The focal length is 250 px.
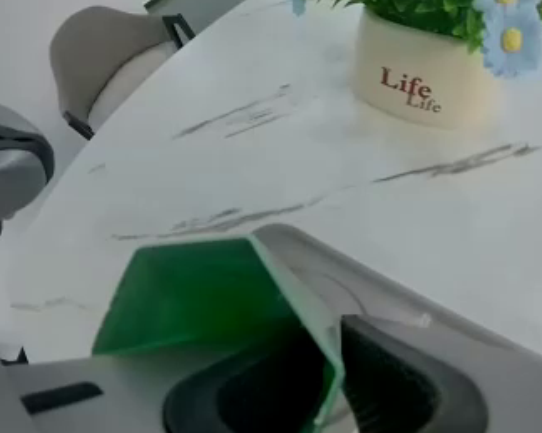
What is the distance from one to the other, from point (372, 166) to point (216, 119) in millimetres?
164

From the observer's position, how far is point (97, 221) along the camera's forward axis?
0.833ft

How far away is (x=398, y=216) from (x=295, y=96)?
15.3 centimetres

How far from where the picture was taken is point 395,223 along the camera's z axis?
6.20 inches

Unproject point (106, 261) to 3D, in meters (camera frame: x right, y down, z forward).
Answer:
(-0.159, 0.045, 0.231)

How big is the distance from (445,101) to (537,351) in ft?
0.60

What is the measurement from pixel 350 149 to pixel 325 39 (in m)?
0.17

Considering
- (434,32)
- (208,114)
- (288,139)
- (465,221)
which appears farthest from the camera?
(208,114)

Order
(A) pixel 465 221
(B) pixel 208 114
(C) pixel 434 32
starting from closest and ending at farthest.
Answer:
(C) pixel 434 32 → (A) pixel 465 221 → (B) pixel 208 114

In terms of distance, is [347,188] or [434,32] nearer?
[434,32]

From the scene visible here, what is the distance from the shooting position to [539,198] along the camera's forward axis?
12.1 centimetres

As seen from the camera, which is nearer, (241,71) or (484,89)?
(484,89)

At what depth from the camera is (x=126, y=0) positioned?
83.6cm

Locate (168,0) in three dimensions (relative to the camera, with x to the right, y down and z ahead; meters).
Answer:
(-1.405, -2.564, 2.440)

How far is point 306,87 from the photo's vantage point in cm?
22.8

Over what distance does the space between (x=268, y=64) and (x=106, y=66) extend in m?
0.97

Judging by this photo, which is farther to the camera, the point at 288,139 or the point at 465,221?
the point at 288,139

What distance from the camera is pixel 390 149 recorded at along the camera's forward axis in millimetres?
177

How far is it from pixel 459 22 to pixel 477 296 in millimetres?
166

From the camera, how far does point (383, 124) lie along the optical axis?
0.19 metres

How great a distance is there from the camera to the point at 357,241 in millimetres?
163

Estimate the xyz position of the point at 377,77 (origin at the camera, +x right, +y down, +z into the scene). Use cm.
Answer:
(7.8, -10.6, 16.2)

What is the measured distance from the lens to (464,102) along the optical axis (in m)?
0.13
